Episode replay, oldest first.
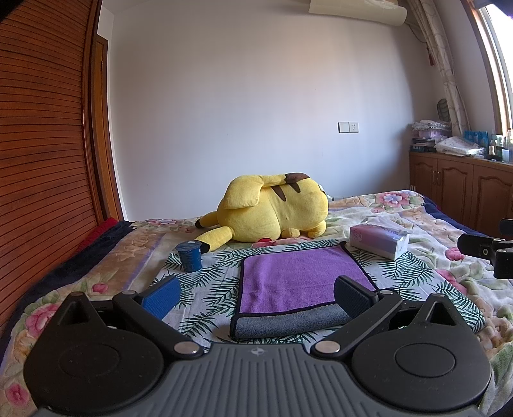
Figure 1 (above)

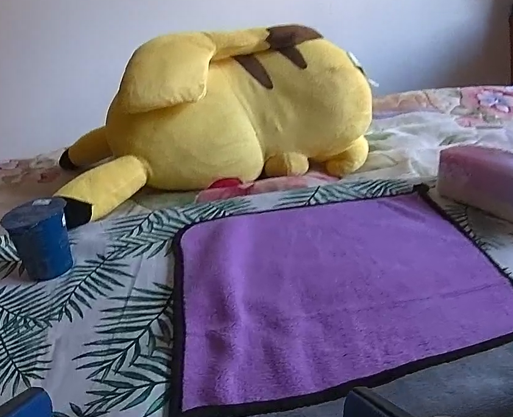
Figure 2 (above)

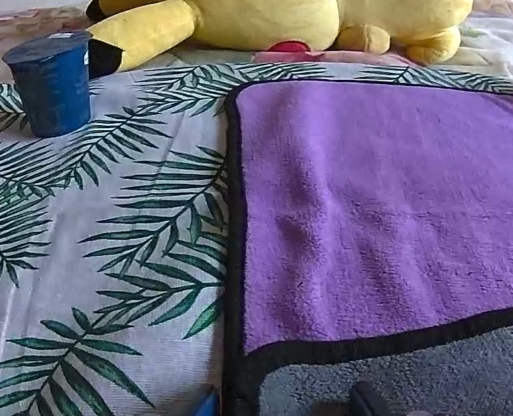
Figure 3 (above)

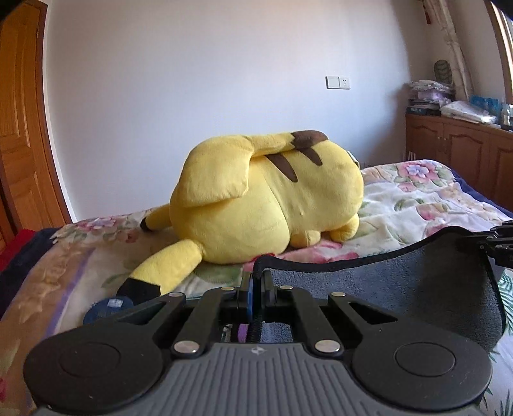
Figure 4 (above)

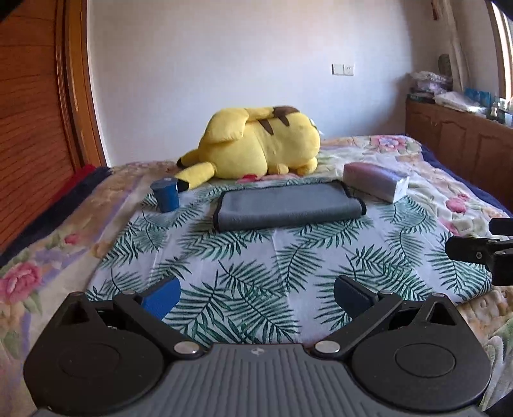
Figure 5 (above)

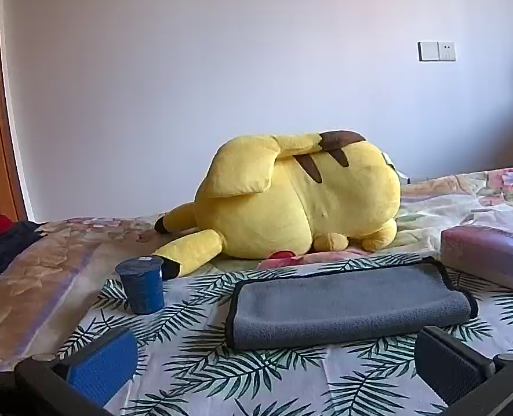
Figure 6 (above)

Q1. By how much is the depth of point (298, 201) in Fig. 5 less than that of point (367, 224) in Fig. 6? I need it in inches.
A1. 11.2in.

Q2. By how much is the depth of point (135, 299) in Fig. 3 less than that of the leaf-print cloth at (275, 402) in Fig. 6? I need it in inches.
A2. 6.8in.

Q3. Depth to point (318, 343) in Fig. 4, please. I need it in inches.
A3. 2.4in.

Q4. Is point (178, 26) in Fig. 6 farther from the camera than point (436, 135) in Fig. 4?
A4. Yes.

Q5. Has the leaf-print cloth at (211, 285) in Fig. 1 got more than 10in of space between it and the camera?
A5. Yes.

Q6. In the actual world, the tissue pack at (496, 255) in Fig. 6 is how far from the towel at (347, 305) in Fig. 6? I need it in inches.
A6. 8.8in.

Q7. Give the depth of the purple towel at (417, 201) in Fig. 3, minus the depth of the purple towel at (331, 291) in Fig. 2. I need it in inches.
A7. -3.7in.

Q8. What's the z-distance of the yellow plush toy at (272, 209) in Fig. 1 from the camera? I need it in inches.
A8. 31.2in.

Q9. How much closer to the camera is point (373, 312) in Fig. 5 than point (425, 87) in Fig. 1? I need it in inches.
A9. 56.8in.

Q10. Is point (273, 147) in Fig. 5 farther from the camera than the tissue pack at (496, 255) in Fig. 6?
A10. Yes.

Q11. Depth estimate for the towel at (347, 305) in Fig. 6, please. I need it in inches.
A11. 20.3in.

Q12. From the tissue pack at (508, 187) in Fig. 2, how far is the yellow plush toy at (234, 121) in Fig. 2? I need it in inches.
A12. 13.9in.

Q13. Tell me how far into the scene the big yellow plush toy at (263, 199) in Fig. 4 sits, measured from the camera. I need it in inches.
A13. 15.8in.

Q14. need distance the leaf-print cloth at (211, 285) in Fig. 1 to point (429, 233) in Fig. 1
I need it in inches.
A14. 29.1in.

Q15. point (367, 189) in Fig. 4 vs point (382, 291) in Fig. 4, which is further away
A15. Point (367, 189) in Fig. 4.

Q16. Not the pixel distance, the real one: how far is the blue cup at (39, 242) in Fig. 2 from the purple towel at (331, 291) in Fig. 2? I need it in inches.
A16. 10.5in.

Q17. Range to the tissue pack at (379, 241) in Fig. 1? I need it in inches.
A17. 22.2in.

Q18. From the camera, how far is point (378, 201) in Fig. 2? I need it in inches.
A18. 19.6in.

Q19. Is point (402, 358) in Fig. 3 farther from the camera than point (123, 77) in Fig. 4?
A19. No.

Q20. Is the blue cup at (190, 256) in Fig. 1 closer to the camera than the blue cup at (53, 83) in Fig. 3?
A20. No.

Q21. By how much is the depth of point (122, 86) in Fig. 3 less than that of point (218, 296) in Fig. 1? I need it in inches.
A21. 3.5in.

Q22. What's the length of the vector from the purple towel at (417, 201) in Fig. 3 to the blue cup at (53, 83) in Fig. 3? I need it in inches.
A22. 9.9in.

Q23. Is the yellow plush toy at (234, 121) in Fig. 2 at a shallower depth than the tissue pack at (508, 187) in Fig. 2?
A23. No.

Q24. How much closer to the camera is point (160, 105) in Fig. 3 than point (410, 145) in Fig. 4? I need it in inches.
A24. 43.5in.

